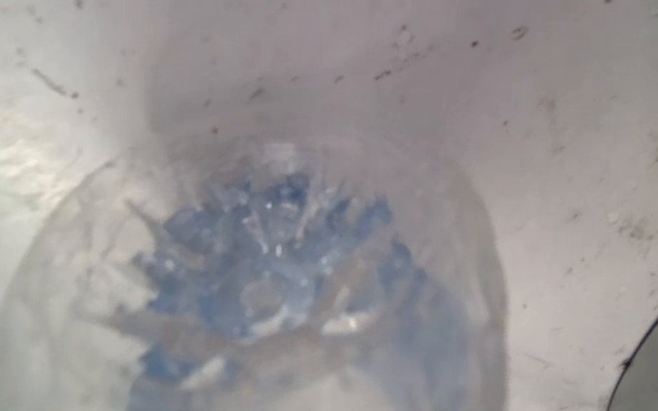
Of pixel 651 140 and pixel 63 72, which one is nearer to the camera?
pixel 63 72

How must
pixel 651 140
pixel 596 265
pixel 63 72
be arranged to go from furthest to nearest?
1. pixel 596 265
2. pixel 651 140
3. pixel 63 72

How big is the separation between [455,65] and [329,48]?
28mm

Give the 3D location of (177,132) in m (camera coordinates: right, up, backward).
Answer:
(-0.029, 0.013, -0.088)

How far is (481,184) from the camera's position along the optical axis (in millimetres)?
118

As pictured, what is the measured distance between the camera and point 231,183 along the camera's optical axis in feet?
0.306

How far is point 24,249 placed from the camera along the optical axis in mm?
93

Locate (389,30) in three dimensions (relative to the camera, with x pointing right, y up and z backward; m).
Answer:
(0.012, 0.032, -0.089)

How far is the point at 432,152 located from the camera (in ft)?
0.355

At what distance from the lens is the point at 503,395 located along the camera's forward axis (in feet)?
0.576

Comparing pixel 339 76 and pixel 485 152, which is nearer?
pixel 339 76

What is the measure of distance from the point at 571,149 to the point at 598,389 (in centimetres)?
11.5

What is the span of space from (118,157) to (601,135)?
0.112 metres

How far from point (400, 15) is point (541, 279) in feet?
0.305

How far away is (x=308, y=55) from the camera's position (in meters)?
0.087

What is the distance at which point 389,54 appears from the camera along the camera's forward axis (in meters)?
0.091

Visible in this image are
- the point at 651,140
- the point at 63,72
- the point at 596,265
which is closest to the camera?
the point at 63,72

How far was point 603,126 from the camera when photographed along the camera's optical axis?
0.118 metres

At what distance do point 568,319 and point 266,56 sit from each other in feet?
0.429

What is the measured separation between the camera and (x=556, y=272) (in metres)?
0.146

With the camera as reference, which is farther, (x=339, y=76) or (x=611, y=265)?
(x=611, y=265)

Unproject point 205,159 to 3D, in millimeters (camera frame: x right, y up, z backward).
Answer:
(-24, 9, -91)
